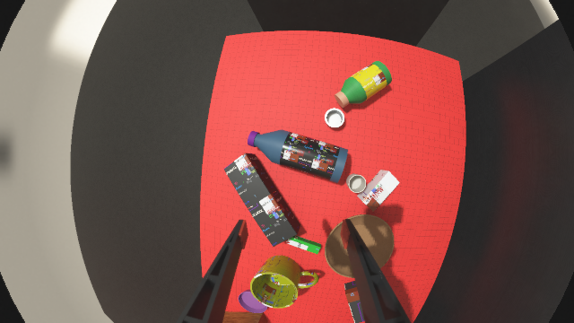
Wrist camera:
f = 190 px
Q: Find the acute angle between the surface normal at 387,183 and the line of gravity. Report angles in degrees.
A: 0 deg.
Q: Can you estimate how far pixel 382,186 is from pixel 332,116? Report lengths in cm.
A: 16.7 cm.
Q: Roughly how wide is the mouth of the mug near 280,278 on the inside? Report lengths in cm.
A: 8.9 cm.
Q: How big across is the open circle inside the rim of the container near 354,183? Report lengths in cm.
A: 3.0 cm.
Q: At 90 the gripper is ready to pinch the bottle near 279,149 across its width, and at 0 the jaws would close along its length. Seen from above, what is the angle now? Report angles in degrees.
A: 18 deg.
